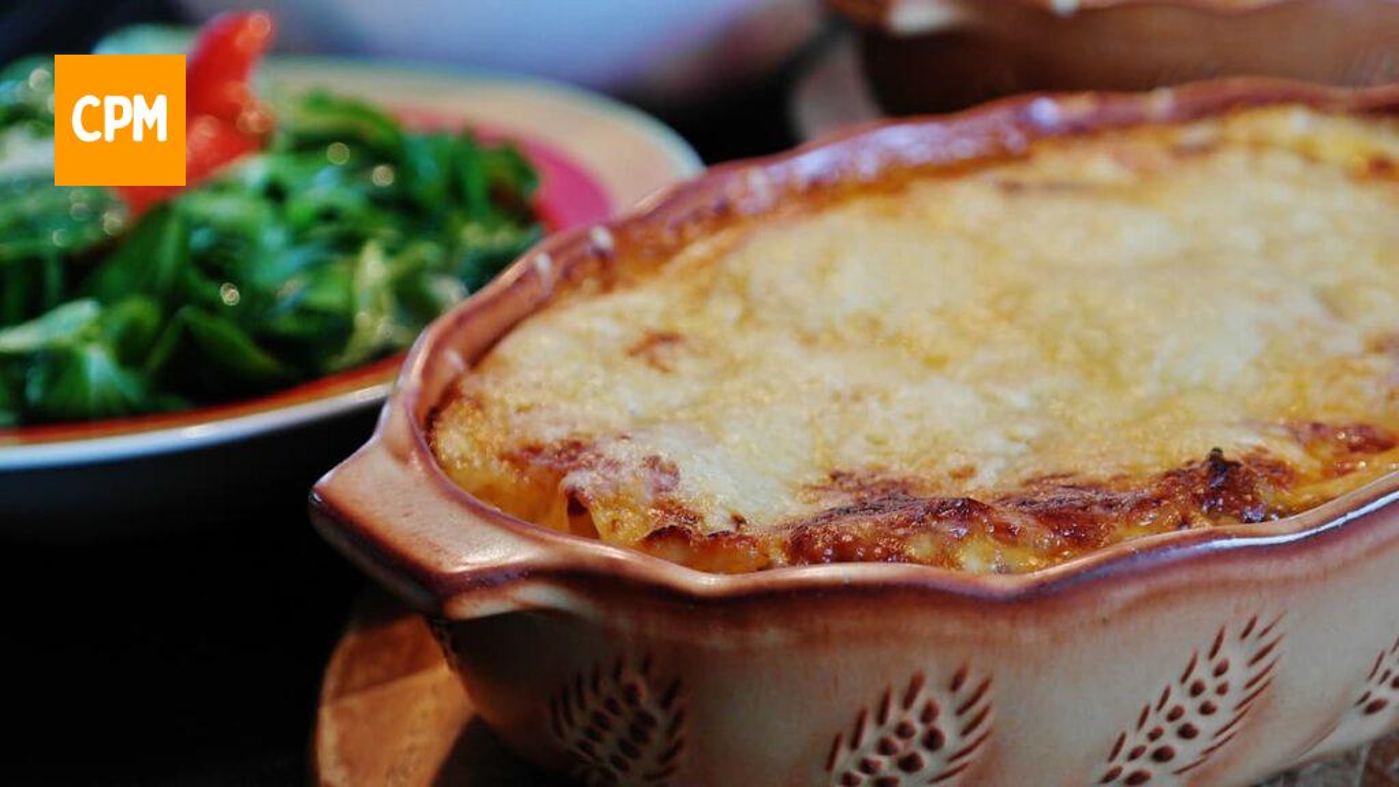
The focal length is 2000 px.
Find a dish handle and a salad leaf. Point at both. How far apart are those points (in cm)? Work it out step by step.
Dish handle: at (422, 529), depth ≈ 43.7 cm
Salad leaf: at (84, 384), depth ≈ 63.6 cm
Offset across the image ≈ 13.9 cm
Depth offset = 63.6 − 43.7 = 19.9 cm
Straight-line distance = √(offset across the image² + depth offset²) = √(13.9² + 19.9²) = 24.3 cm
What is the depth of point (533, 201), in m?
0.79
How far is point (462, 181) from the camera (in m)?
0.79
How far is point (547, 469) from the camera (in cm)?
47.7
